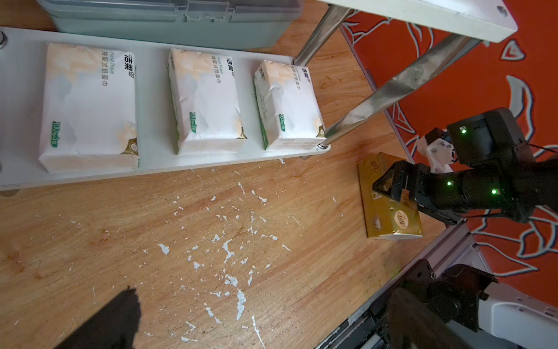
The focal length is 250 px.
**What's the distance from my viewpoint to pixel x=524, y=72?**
The camera is 55.1 cm from pixel x=524, y=72.

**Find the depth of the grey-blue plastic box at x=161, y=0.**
The camera is 34.0 cm from the grey-blue plastic box at x=161, y=0.

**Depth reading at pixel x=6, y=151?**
25.2 cm.

